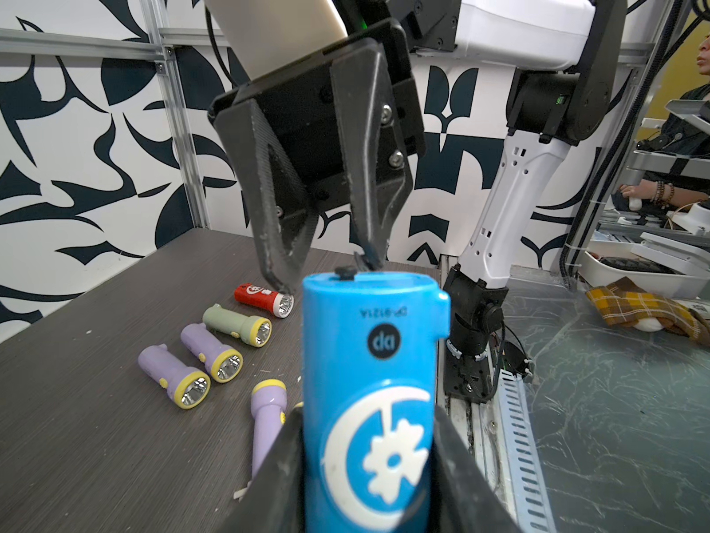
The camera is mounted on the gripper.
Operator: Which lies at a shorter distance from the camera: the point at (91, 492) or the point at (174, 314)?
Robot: the point at (91, 492)
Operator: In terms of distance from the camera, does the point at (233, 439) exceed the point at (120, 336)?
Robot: no
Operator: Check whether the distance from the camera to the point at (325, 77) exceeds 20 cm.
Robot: no
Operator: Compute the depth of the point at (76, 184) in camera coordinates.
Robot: 61 cm
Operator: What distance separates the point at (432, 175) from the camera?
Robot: 71 cm
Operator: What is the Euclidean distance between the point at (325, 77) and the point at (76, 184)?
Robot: 74 cm
